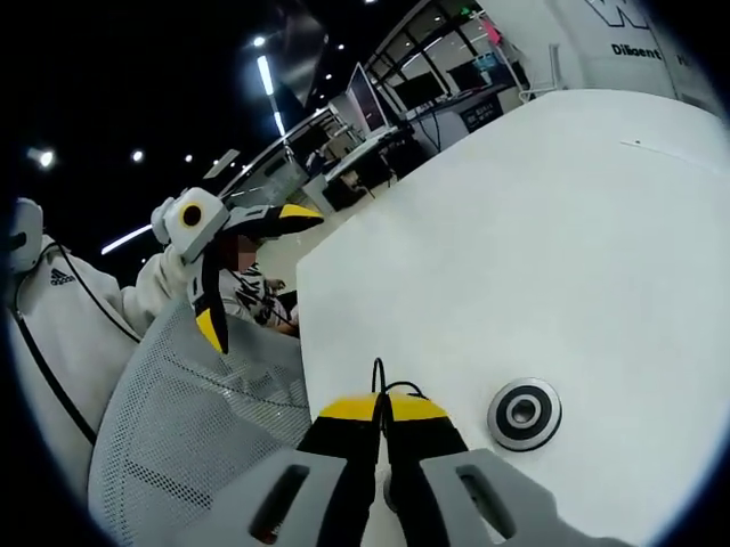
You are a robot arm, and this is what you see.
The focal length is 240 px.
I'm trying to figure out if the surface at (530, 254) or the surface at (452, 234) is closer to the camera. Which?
The surface at (530, 254) is in front.
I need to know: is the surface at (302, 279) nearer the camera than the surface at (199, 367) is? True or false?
false
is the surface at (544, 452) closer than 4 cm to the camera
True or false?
false
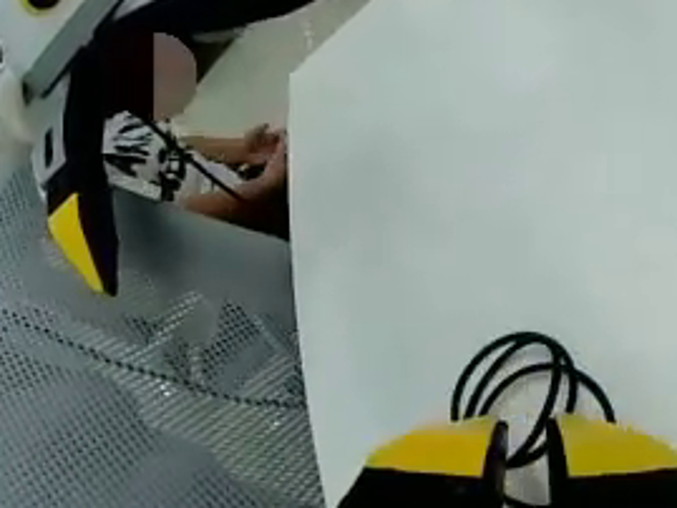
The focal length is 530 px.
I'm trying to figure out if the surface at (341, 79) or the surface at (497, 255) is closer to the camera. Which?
The surface at (497, 255) is in front.
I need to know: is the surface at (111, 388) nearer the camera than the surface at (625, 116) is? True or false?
false
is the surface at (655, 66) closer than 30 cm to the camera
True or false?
true
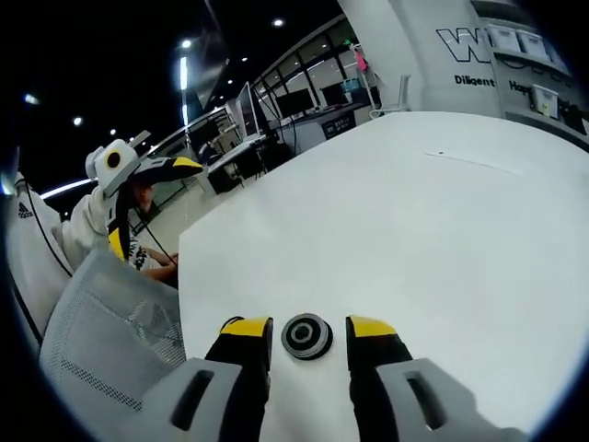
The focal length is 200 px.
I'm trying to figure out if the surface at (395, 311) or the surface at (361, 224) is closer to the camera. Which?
The surface at (395, 311) is in front.
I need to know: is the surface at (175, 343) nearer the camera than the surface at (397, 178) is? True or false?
true
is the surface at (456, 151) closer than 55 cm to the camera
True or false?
true
